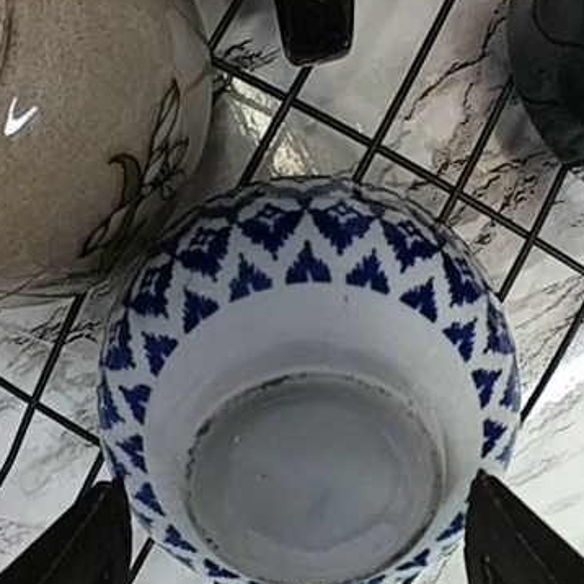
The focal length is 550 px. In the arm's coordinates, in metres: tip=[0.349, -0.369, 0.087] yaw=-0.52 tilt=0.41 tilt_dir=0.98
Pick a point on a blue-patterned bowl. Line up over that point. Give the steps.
Blue-patterned bowl: pixel (310, 384)
Where the gripper would land: (296, 511)
Gap right in the image ~ 0.002 m
Gap up in the image ~ 0.027 m
Image right, in the arm's axes = (cos(yaw), sin(yaw)) = (cos(-0.52), sin(-0.52)) = (0.868, -0.497)
Image up, in the arm's axes = (-sin(yaw), cos(yaw)) = (0.497, 0.868)
Move = gap right * image right + gap up * image up = 0.002 * (0.868, -0.497) + 0.027 * (0.497, 0.868) = (0.015, 0.022) m
Goal = tip + move = (0.349, -0.369) + (0.015, 0.022) = (0.364, -0.347) m
Distance to move = sqrt(0.015**2 + 0.022**2) = 0.027 m
Already lined up (within 0.02 m)? 0.027 >= 0.02, so no
